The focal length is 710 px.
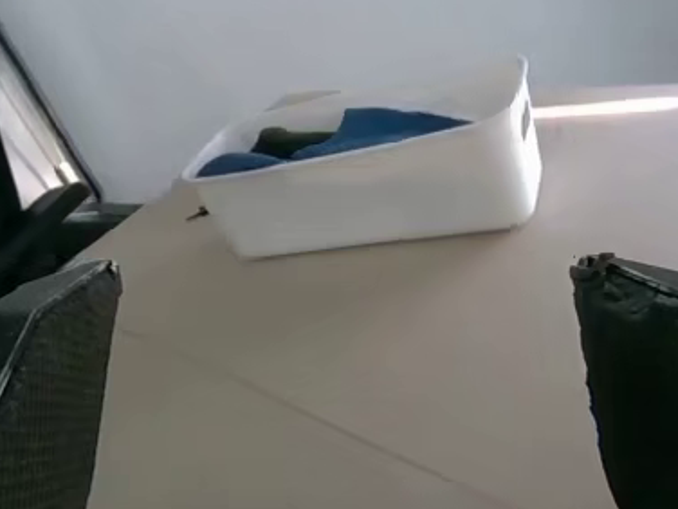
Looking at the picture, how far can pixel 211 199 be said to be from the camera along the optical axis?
0.537 m

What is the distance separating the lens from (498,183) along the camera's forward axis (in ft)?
1.506

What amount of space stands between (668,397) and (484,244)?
1.313ft

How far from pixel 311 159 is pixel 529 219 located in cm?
14.8

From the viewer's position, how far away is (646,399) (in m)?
0.083

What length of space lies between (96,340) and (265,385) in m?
0.354

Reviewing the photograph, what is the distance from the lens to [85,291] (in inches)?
3.42

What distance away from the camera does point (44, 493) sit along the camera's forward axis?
6.8 centimetres

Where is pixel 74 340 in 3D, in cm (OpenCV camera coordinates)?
(-3.1, 1.0, 8.1)

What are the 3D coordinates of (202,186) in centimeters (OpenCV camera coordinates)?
(-10.4, -5.1, 53.3)

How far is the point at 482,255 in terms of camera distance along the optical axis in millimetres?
465

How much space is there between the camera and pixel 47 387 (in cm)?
7.1

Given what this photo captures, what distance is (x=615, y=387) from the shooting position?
0.298ft

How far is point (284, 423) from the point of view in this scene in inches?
15.66

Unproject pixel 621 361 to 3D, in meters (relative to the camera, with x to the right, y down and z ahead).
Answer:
(0.033, 0.013, 0.088)
